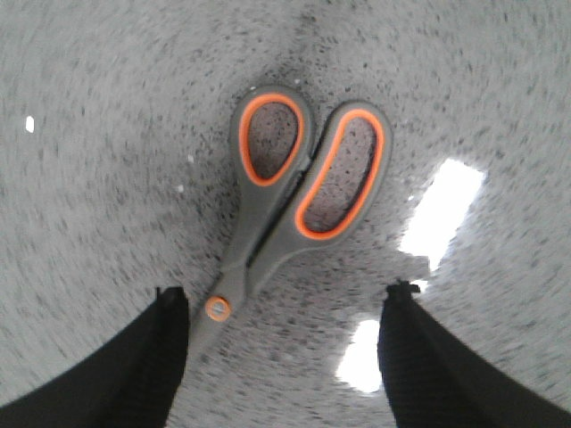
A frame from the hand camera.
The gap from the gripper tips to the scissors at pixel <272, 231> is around 94 mm.
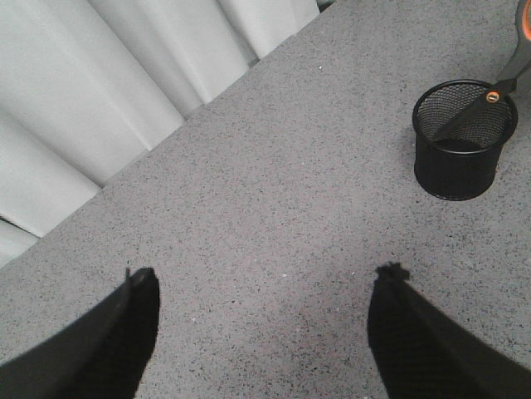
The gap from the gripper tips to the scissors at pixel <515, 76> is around 350 mm.
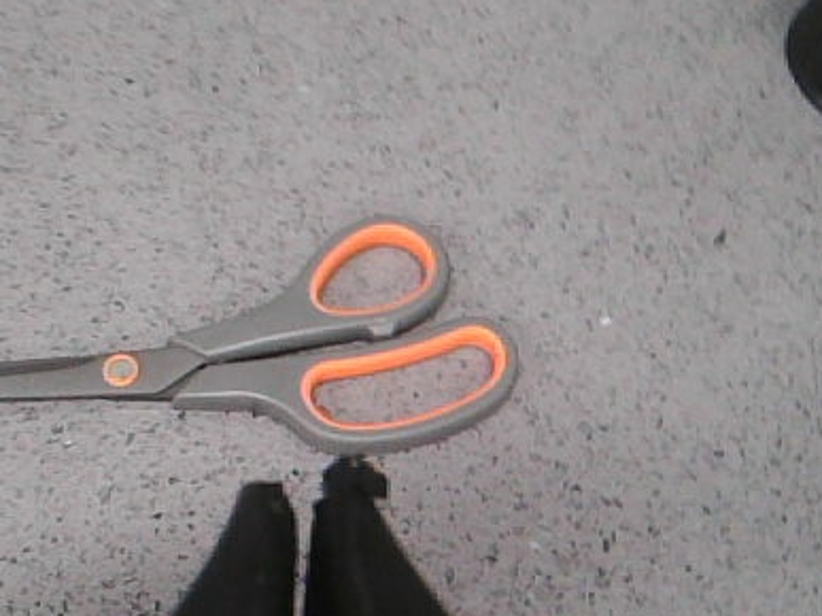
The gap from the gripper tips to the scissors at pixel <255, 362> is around 208 mm.
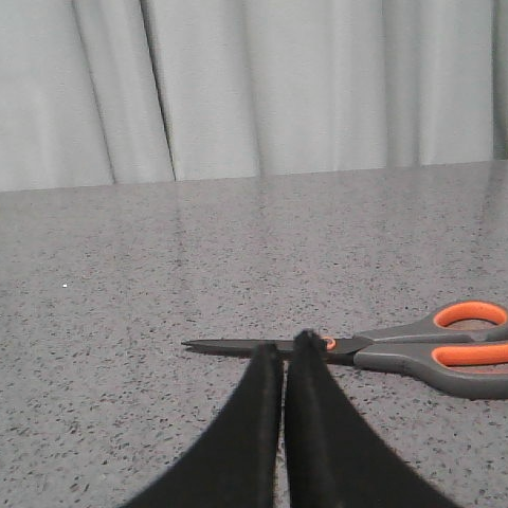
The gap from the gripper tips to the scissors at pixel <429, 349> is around 173 mm.
